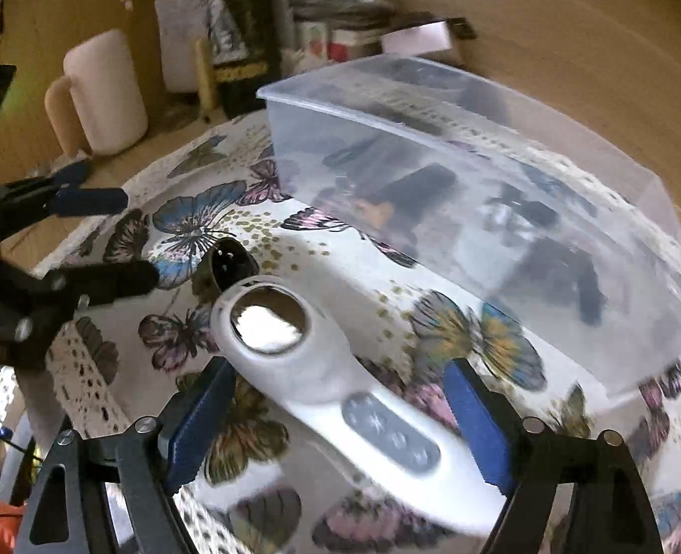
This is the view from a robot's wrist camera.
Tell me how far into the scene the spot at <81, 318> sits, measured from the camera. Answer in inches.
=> approx. 5.4 in
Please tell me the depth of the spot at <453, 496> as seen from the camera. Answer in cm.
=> approx. 8.1 cm
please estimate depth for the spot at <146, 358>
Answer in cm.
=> approx. 12.6 cm
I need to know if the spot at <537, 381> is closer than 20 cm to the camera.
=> yes
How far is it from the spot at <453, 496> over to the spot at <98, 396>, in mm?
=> approx. 163 mm
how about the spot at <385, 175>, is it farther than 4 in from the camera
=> yes
